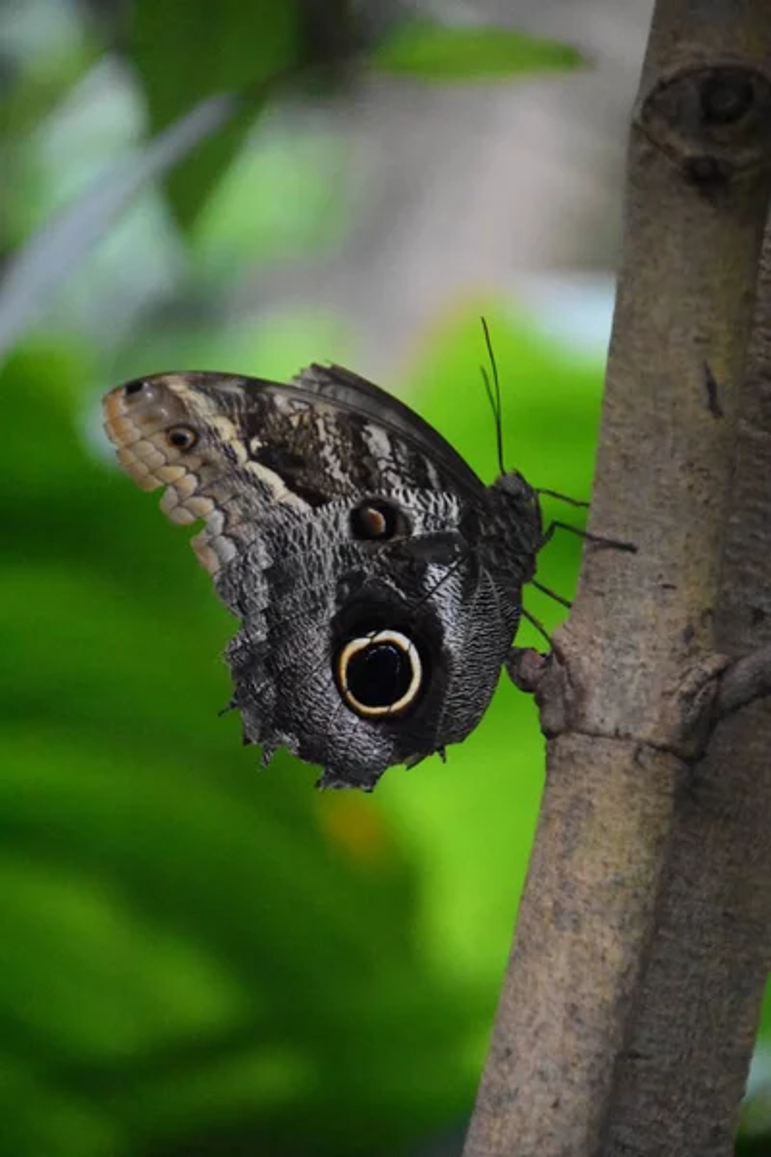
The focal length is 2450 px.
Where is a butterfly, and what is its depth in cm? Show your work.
Position in the image: (336, 558)
Endpoints: (189, 373), (471, 727)
Span in the image = sqrt((471 - 189)^2 + (727 - 373)^2) = 453 px
Physical span: about 7.6 cm
Depth = focal length * physical span / span in the image = 2450 * 7.6 / 453 = 41.1 cm
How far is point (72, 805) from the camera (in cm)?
45.8
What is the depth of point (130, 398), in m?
0.412
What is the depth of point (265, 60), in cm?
43.1
